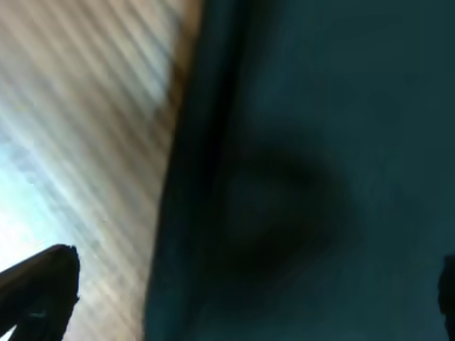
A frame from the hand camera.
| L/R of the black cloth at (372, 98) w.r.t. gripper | right |
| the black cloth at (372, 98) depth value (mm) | 133 |
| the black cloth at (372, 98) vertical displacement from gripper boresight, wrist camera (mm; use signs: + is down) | -25 |
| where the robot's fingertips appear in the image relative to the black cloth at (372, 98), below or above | below |
